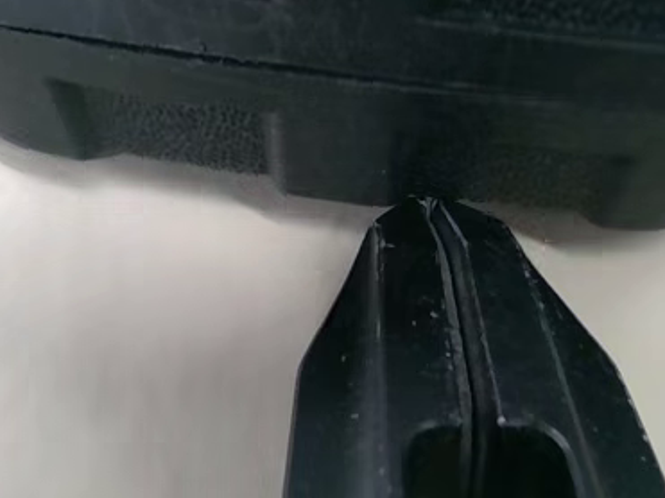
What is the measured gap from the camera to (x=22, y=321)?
0.311 feet

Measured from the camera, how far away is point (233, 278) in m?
0.099

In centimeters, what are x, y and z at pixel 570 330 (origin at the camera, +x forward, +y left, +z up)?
(6.6, -2.2, -0.8)

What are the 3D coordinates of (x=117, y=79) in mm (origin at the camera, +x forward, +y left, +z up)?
(80, 24, 19)

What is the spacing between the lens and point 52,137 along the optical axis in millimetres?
94

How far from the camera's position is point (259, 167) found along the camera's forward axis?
0.098 meters

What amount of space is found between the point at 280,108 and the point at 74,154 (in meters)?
0.035

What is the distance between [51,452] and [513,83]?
0.226 feet

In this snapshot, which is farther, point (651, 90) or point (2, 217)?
point (2, 217)

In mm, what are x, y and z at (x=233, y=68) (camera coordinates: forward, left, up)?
(73, 10, 19)

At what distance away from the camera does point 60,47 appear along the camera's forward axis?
0.252 feet

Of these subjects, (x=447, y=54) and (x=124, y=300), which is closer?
(x=447, y=54)

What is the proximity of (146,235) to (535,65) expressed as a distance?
5.8 cm

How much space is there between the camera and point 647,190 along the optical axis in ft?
0.291

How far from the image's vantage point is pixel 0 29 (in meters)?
0.075

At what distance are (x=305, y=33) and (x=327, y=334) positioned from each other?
29 mm

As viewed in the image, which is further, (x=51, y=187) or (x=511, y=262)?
(x=51, y=187)

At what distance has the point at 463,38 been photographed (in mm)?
65

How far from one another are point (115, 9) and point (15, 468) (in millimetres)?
55

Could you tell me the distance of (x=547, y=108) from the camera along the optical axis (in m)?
0.074

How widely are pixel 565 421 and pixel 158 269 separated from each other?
0.197 feet
